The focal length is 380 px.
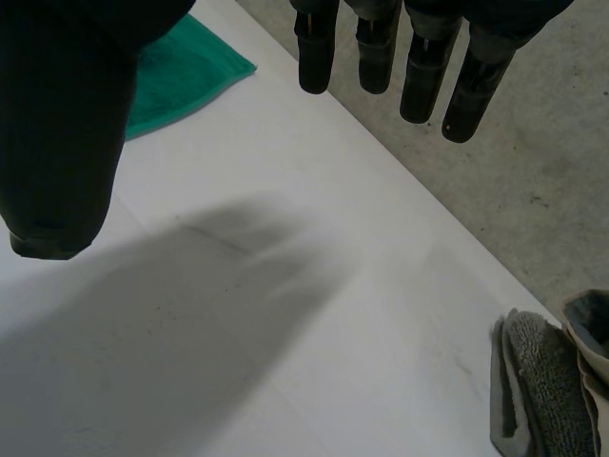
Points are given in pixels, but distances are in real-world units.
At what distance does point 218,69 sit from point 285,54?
1.104 feet

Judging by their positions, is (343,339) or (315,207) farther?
(315,207)

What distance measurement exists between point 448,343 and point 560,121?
0.430m

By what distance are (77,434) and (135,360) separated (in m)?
0.030

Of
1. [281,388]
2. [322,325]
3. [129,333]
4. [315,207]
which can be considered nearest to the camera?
[129,333]

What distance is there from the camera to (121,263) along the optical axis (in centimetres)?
16.4

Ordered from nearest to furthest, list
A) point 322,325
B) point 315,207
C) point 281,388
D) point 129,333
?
point 129,333 → point 281,388 → point 322,325 → point 315,207

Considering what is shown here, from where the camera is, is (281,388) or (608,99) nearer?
(281,388)

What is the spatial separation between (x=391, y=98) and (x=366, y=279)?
44.9 cm

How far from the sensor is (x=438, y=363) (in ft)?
0.884

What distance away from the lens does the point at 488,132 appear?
584mm

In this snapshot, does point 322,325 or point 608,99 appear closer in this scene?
point 322,325

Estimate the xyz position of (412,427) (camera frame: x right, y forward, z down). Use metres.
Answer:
(0.062, 0.207, 0.112)

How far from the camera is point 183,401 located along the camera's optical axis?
0.140 m

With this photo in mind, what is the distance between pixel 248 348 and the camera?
175 mm

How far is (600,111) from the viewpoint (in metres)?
0.516

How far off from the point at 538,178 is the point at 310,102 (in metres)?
0.365

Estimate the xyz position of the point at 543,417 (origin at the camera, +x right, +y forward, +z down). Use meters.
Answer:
(0.161, 0.246, 0.127)

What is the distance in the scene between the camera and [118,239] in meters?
0.171

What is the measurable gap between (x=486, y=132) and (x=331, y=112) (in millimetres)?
246

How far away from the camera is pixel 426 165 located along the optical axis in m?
0.638

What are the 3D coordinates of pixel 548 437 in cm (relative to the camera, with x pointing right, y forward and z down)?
(15.6, 23.4, 13.4)

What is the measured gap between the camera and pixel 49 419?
11.2cm
